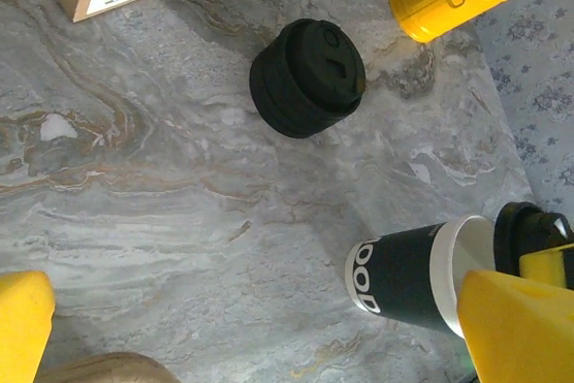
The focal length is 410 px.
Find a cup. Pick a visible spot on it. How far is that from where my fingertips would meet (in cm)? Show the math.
Where the fingertips would meet: pixel (254, 295), depth ≈ 9.3 cm
Cup: pixel (403, 276), depth ≈ 29.2 cm
Ahead = object depth - fingertip depth = 29.2 - 9.3 = 19.9 cm
Right of the fingertips ≈ 11.1 cm
Down from the fingertips ≈ 6.1 cm
Distance = sqrt(ahead^2 + right^2 + down^2) = sqrt(19.9^2 + 11.1^2 + 6.1^2) = 23.6 cm
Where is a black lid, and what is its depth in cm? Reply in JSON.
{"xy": [524, 230], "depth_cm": 24.5}
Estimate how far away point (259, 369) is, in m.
0.290
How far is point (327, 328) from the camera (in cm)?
32.8
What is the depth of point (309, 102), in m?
0.310
